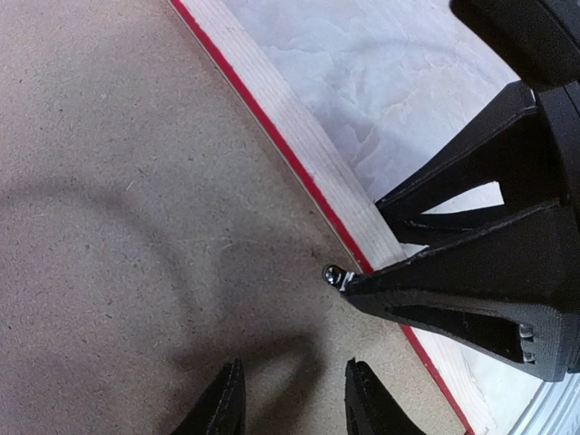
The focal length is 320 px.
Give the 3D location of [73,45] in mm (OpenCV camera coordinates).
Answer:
(-86, -69, 94)

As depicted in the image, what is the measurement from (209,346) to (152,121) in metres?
0.079

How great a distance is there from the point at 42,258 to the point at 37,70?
73 millimetres

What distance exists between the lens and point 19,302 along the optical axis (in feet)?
0.251

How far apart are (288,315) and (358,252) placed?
0.033 m

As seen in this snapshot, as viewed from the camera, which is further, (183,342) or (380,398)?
(183,342)

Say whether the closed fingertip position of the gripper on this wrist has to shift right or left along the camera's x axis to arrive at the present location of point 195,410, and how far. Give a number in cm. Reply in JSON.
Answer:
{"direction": "left", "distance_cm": 2.4}

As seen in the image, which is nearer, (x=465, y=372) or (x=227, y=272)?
(x=227, y=272)

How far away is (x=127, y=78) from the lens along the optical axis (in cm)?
10.0

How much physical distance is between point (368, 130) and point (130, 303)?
12.1 centimetres

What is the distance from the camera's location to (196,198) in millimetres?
103

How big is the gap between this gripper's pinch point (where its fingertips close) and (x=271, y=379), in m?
0.012

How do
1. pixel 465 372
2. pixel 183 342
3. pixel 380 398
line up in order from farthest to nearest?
1. pixel 465 372
2. pixel 183 342
3. pixel 380 398

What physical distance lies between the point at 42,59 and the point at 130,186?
0.070m

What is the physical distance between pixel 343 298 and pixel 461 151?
0.209 ft

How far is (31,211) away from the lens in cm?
8.3

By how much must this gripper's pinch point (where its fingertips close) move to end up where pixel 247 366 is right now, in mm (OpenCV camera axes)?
(-16, -1, 5)

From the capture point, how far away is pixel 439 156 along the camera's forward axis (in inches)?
3.83

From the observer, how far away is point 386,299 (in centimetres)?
8.9

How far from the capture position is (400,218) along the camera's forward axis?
119mm

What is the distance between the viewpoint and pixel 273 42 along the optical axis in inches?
5.25

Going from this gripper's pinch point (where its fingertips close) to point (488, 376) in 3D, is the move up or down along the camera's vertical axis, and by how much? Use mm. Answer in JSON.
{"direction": "down", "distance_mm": 43}

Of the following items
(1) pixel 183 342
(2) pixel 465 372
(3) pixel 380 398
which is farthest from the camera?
(2) pixel 465 372

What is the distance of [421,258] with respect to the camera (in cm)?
7.8

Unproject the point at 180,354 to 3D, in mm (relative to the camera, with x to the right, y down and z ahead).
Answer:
(-35, 44, 93)

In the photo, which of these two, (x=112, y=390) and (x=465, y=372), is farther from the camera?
(x=465, y=372)

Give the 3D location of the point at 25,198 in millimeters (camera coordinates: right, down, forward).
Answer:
(-90, -7, 82)
